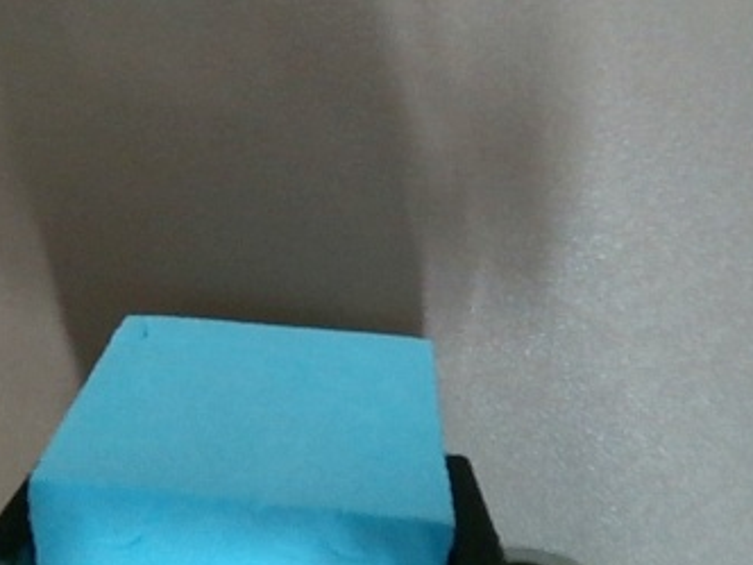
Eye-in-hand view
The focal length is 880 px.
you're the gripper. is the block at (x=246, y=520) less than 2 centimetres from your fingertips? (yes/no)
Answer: no
